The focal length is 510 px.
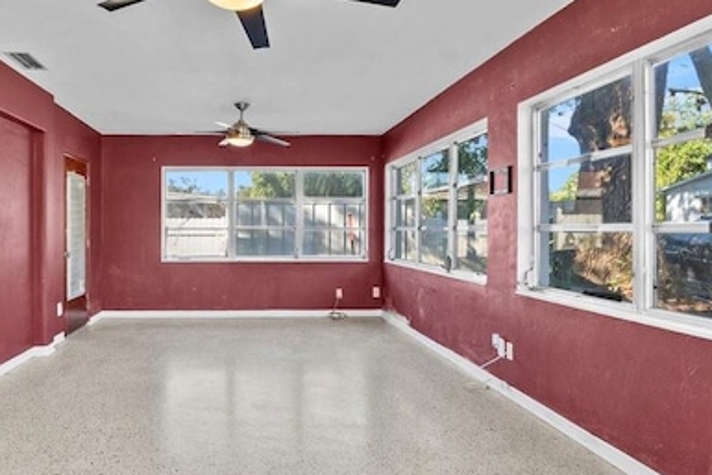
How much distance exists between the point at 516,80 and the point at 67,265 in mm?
5066

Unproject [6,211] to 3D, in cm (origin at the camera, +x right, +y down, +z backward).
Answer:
(-320, -24, -422)

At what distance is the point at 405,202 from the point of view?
7.00 m

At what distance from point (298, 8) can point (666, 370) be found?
2781mm

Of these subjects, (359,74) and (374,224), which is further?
(374,224)

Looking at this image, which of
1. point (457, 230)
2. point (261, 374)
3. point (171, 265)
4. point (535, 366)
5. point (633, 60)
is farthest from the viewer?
point (171, 265)

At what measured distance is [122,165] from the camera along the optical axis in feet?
23.0

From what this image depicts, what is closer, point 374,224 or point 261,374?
point 261,374

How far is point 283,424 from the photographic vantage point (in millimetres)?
3360

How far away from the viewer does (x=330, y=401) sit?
385 centimetres

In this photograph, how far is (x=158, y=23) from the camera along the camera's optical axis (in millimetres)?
3228

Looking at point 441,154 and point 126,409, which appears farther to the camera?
point 441,154

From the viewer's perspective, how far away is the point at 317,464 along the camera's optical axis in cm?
281

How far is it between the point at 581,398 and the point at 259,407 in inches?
80.5

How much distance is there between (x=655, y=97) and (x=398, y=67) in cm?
211

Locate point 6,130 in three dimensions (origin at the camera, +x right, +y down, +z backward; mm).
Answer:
(-3197, -984, -4210)

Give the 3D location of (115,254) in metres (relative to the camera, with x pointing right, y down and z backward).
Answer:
(-3.53, 0.25, -7.04)

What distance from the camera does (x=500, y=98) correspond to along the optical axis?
4.28 m

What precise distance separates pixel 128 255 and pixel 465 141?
4906 millimetres

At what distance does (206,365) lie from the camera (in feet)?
15.4

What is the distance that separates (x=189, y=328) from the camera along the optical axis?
21.1 ft

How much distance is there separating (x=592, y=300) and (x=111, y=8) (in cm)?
310

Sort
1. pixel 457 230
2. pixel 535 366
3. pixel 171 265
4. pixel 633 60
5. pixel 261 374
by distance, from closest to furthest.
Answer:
pixel 633 60 < pixel 535 366 < pixel 261 374 < pixel 457 230 < pixel 171 265
